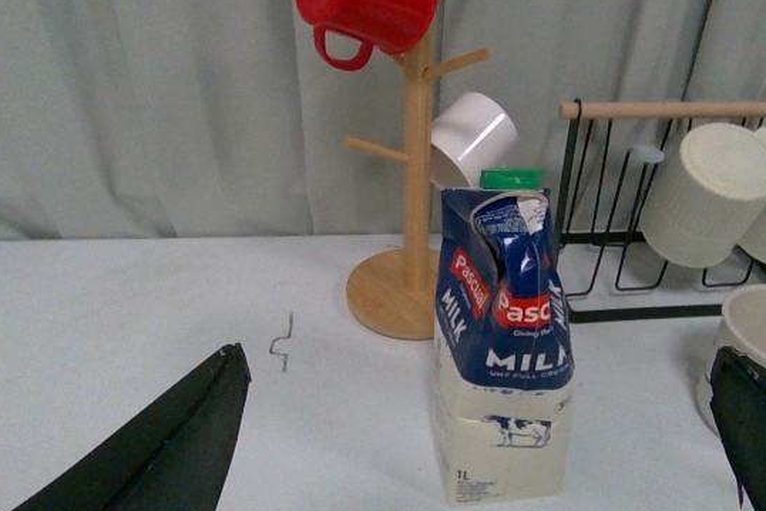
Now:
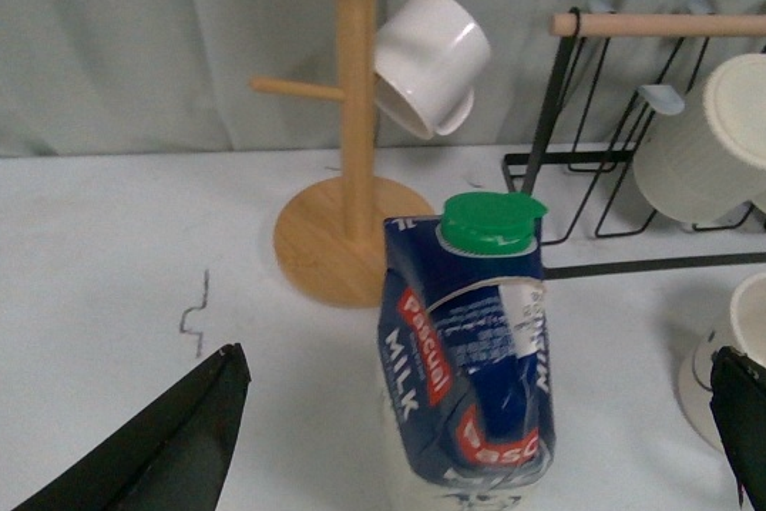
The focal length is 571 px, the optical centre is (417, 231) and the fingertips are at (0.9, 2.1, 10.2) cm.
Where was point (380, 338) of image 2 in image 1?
[438, 300]
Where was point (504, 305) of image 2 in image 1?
[520, 209]
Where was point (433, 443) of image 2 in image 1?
[478, 338]
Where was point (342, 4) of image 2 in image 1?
[410, 90]
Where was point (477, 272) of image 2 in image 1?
[502, 194]
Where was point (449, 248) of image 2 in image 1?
[484, 190]
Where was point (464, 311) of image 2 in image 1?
[495, 211]
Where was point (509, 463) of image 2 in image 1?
[530, 324]
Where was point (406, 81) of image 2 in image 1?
[455, 151]
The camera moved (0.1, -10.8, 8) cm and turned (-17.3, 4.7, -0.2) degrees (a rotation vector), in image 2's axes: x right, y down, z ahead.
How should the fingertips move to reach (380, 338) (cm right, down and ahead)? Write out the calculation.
Match in image 1: (438, 300)
Lens distortion: small
Corrected for the turn = (438, 300) rotated by (17.3, -4.7, 0.2) degrees = (391, 126)
Shift in y = 126 − 338 = -212 px
Pixels from centre = 126 − 231 = -105 px
Depth = (focal length × move down − pixels from centre × move ahead) / shift = (571 × (-10.8) − (-105) × 8) / (-212) = (-6166.8 − (-840)) / (-212) = -5326.8 / (-212) = 25.1 cm
Right of the camera = (x − centre x) × depth / focal length = (380 − 417) × 25.1 / 571 = -1.6 cm
Down from the camera = (y − centre y) × depth / focal length = (338 − 231) × 25.1 / 571 = 4.7 cm
Offset = (right, down, depth) − fingertips = (-1.6, 4.7, 25.1) − (0.9, 2.1, 10.2) = (-2.5, 2.6, 14.9) cm
Is that point where the fingertips would close? no
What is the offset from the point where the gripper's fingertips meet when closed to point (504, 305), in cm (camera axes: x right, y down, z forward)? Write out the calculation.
Match in image 1: (520, 209)
Lens distortion: small
Corrected for the turn = (520, 209) rotated by (17.3, -4.7, 0.2) degrees = (477, 30)
Shift in y = 30 − 305 = -275 px
Pixels from centre = 30 − 231 = -201 px
Depth = (focal length × move down − pixels from centre × move ahead) / shift = (571 × (-10.8) − (-201) × 8) / (-275) = (-6166.8 − (-1608)) / (-275) = -4558.8 / (-275) = 16.6 cm
Right of the camera = (x − centre x) × depth / focal length = (504 − 417) × 16.6 / 571 = 2.5 cm
Down from the camera = (y − centre y) × depth / focal length = (305 − 231) × 16.6 / 571 = 2.2 cm
Offset = (right, down, depth) − fingertips = (2.5, 2.2, 16.6) − (0.9, 2.1, 10.2) = (1.6, 0.1, 6.4) cm
Is that point where the fingertips would close? no
